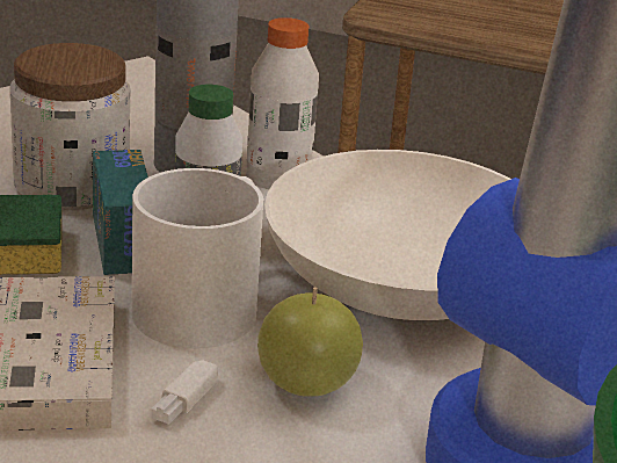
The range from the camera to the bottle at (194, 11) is 35.8 inches.
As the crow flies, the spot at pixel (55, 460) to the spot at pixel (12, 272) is 7.5 inches.
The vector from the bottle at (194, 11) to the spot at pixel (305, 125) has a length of 4.7 inches.
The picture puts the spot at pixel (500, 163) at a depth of 102.8 inches.
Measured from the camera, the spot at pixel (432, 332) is 32.1 inches away.
